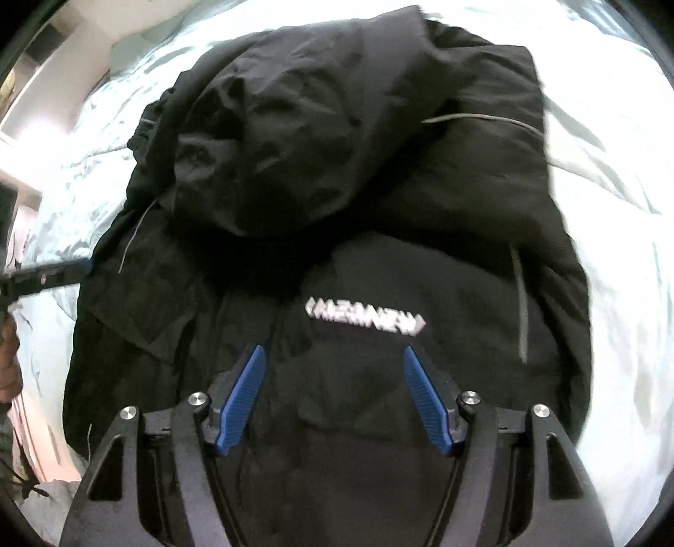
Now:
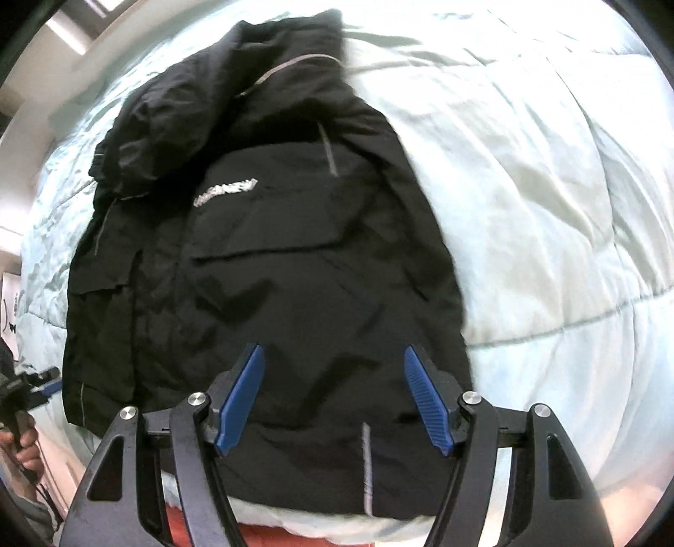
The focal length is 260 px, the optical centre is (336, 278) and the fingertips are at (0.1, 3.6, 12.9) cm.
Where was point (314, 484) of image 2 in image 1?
out of view
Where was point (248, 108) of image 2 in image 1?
[430, 172]
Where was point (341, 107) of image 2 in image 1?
[555, 250]
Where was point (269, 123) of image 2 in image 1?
[459, 223]
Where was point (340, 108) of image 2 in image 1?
[552, 251]
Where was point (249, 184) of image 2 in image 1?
[411, 323]
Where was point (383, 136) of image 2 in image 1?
[584, 328]
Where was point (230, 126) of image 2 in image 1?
[393, 189]
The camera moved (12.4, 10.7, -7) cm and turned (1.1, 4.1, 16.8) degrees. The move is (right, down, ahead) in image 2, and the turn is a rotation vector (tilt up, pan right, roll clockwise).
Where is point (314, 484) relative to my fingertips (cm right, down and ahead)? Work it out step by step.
Match in image 1: out of view, so can't triangulate
Estimated depth ≈ 14.6 cm
Right of the camera ≈ -1.6 cm
Down from the camera ≈ 15.1 cm
Offset = (right, down, depth) - fingertips = (-1.6, 15.1, 14.6) - (0.1, 3.6, 12.9) = (-1.7, 11.5, 1.7) cm
Would the fingertips close on that exact spot? no
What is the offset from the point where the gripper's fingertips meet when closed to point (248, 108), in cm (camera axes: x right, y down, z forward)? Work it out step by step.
Match in image 1: (430, 172)
Lens distortion: too large to triangulate
Estimated depth ≈ 22.4 cm
Right of the camera ≈ -9.5 cm
Down from the camera ≈ -18.4 cm
Offset = (right, down, depth) - fingertips = (-9.5, -18.4, 22.4) - (0.1, 3.6, 12.9) = (-9.6, -22.0, 9.5) cm
Would the fingertips close on that exact spot? no
